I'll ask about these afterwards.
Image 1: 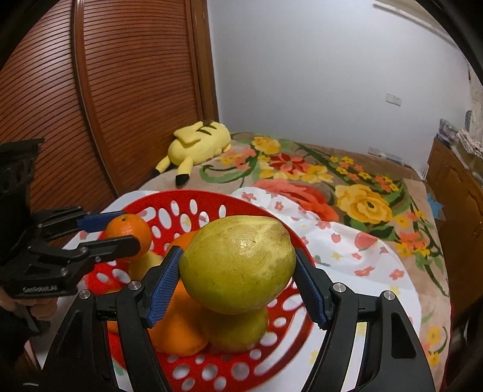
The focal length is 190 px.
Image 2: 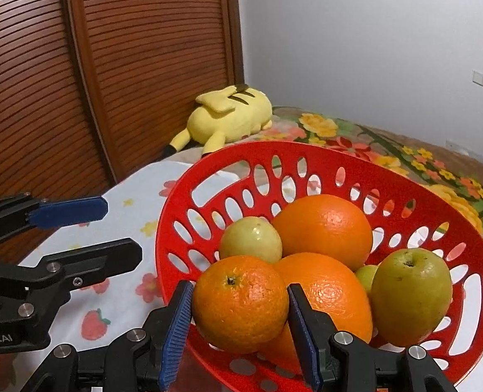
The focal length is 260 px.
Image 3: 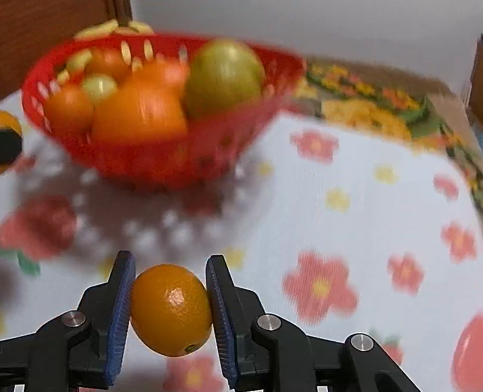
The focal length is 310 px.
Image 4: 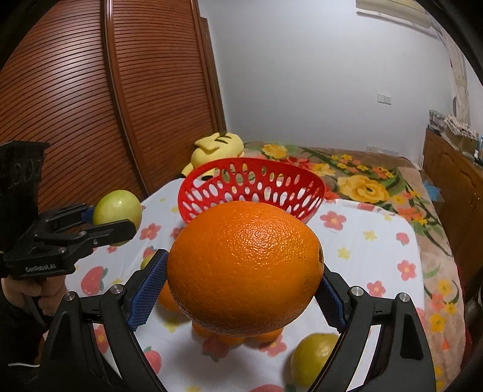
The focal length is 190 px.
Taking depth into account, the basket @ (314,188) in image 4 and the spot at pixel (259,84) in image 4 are 202cm apart.
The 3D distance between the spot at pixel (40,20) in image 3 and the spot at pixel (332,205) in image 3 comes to 104cm.
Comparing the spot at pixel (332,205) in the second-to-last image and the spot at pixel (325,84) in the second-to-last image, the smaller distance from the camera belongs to the spot at pixel (332,205) in the second-to-last image.
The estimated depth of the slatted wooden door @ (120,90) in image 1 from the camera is 60cm.
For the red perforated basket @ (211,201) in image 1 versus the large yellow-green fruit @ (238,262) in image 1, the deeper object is the red perforated basket.
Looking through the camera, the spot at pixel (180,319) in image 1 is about 13cm away.
